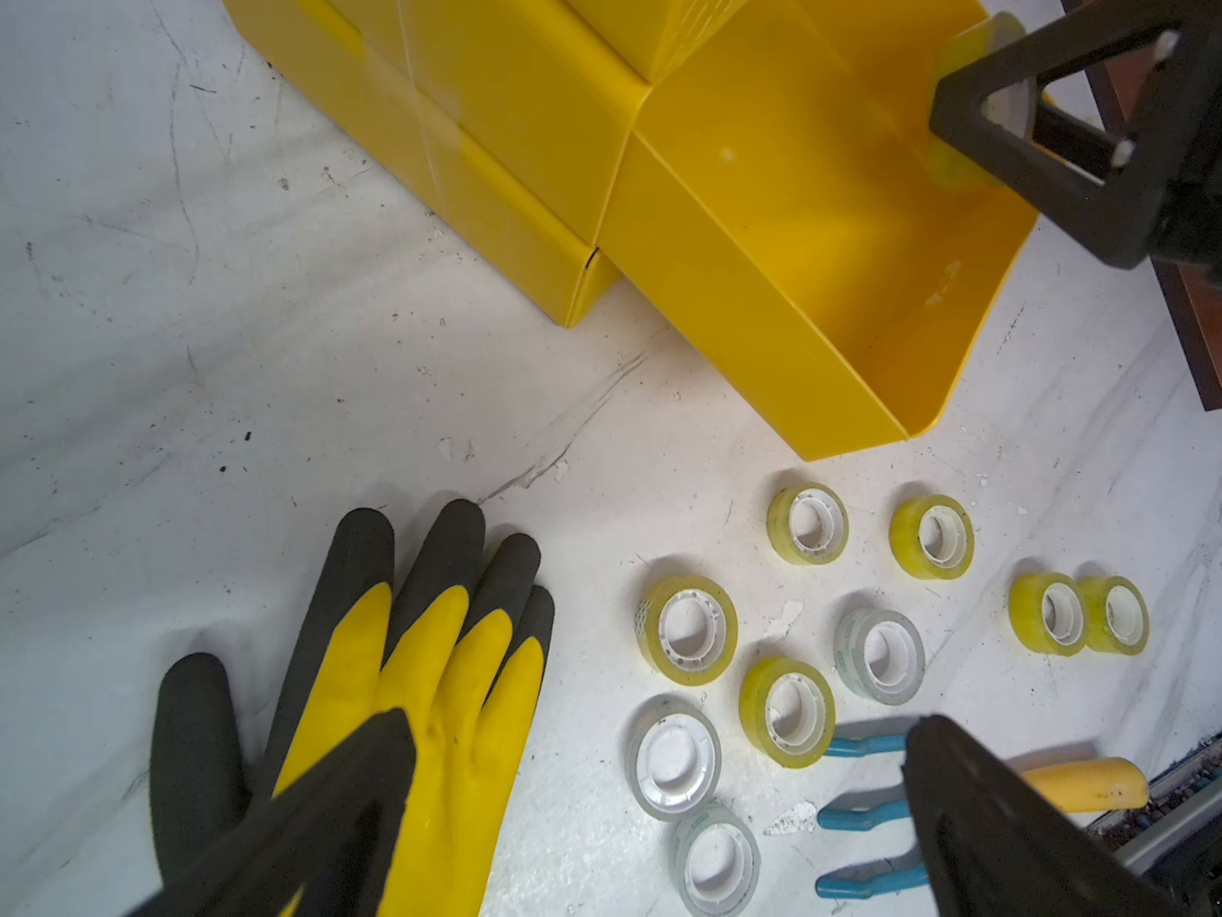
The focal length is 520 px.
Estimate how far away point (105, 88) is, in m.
0.233
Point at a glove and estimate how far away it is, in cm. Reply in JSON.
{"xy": [435, 654], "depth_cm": 20.7}
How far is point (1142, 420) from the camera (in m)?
0.422
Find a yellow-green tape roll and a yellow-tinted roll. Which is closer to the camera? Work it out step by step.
Yellow-green tape roll: pixel (787, 701), depth: about 27.7 cm
Yellow-tinted roll: pixel (1117, 622), depth: about 35.6 cm
Depths: 27.7 < 35.6
Closer to the camera: yellow-green tape roll
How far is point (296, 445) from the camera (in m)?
0.229
